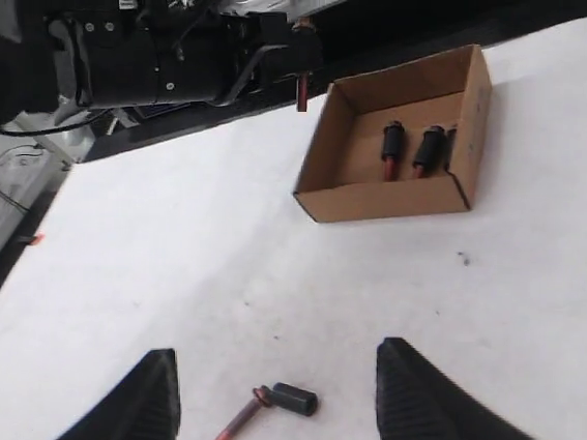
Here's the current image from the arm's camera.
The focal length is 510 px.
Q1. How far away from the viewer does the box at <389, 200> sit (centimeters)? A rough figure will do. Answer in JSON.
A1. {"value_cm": 43}

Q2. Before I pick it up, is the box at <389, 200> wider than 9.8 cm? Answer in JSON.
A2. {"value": true}

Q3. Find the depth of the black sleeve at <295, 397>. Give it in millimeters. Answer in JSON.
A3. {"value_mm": 382}

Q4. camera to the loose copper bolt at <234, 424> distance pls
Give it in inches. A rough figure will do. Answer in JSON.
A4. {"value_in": 16}

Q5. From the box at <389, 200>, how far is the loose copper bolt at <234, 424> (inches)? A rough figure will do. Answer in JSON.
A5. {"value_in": 9}

